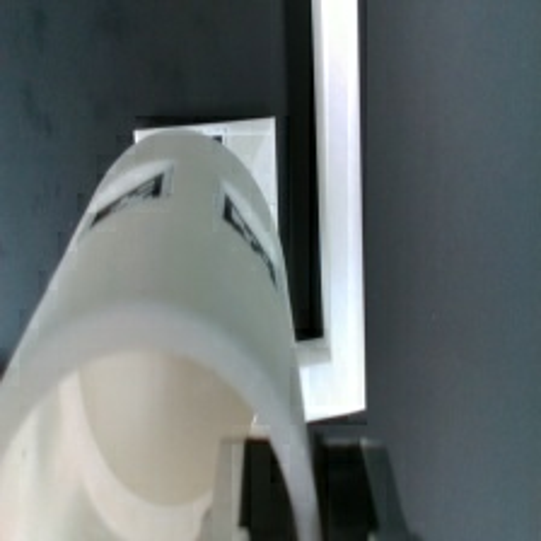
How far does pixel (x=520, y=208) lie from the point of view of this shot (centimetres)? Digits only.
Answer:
26.6
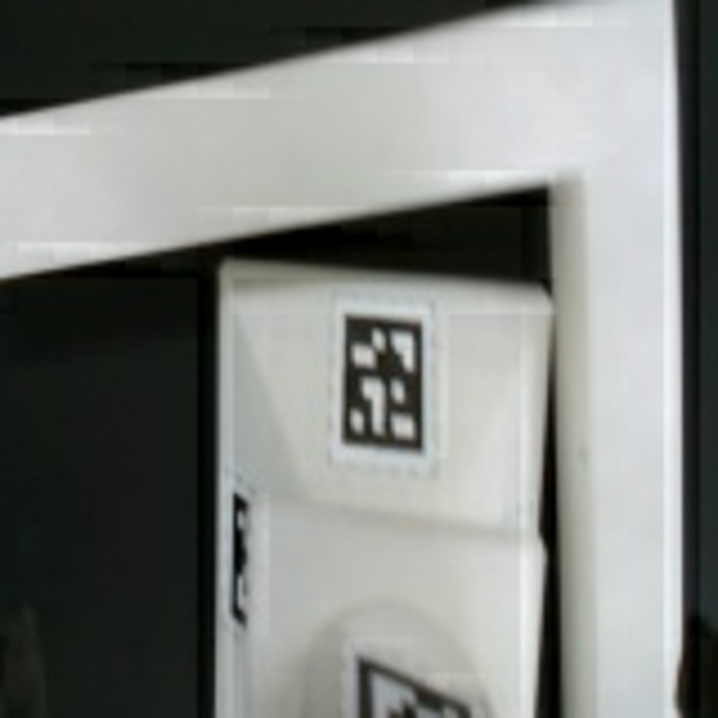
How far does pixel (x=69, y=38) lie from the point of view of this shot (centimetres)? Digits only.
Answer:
17.8
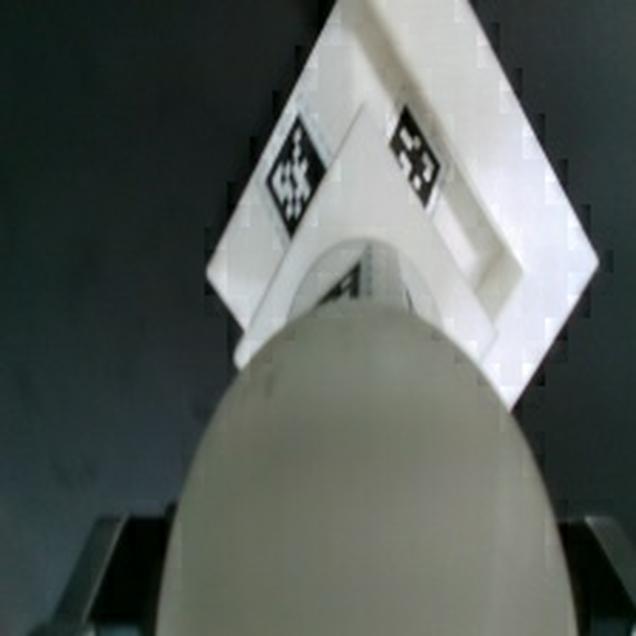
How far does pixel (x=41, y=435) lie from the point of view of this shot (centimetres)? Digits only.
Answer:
20.6
